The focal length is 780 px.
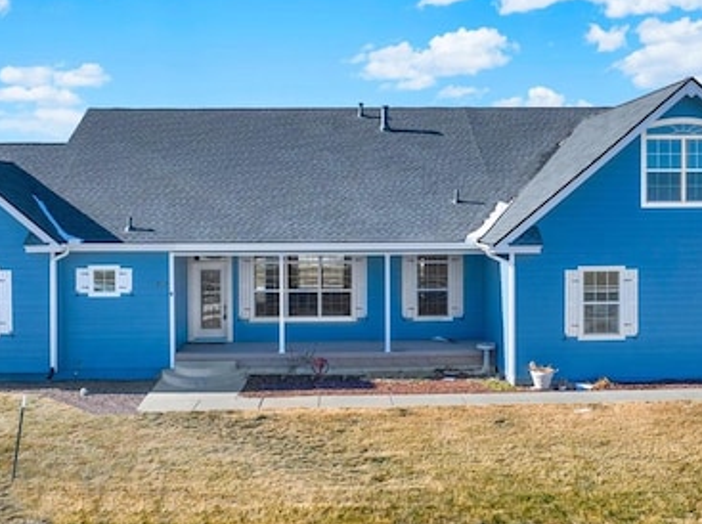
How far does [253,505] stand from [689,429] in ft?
23.8

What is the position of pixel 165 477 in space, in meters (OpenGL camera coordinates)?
(-2.36, -2.74, -10.10)

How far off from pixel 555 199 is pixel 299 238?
5.63 m

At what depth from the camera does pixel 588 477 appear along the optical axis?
10057 mm

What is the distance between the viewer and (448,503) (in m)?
9.09

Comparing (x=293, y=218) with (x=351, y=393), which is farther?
(x=293, y=218)

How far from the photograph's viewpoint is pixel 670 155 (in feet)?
51.5

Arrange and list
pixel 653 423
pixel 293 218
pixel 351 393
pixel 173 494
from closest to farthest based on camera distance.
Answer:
pixel 173 494 → pixel 653 423 → pixel 351 393 → pixel 293 218

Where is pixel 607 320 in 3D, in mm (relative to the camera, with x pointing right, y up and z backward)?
(5274, -1193, -15994)

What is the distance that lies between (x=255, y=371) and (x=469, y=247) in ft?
17.6

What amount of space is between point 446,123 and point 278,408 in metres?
11.0

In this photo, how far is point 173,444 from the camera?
11.7m

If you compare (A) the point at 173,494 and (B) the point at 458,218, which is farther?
(B) the point at 458,218

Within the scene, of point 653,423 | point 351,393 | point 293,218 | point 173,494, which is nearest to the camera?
point 173,494

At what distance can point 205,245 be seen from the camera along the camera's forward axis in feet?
55.4

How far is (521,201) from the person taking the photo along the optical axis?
17.4 m

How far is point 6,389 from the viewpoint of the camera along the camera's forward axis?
15.6m

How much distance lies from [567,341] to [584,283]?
4.01 feet

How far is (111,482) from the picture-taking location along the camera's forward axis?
389 inches

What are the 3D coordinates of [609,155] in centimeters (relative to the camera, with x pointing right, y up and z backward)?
(516, 212, -1536)

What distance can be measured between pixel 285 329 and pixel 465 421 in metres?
6.70

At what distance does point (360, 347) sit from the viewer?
59.2ft
